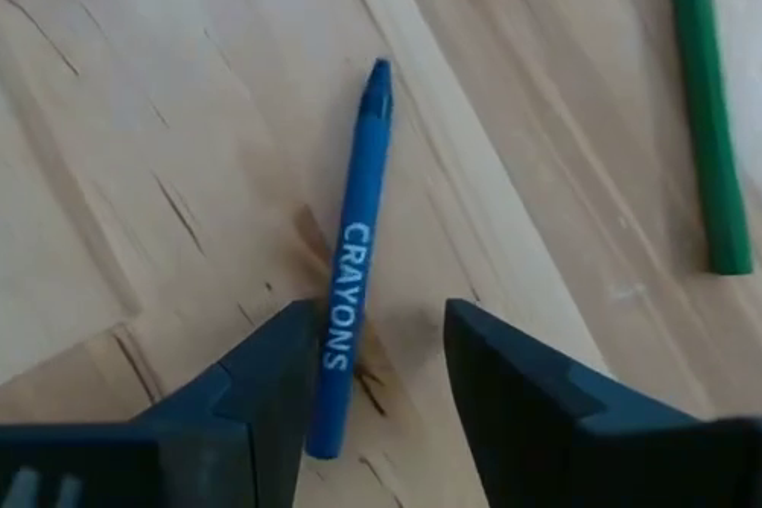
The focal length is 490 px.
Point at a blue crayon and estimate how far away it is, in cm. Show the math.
Position in the image: (346, 265)
Edges: (324, 458), (383, 59)
Span in pixels = sqrt((383 - 324)**2 + (458 - 59)**2) = 403 px
Real span ~ 8.6 cm
Distance = focal length * real span / span in pixels = 490 * 8.6 / 403 = 10.5 cm
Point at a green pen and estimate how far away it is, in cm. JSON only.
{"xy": [704, 113], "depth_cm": 11.3}
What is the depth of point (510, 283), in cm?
11.2
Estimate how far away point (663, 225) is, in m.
0.113
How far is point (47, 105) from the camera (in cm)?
10.9
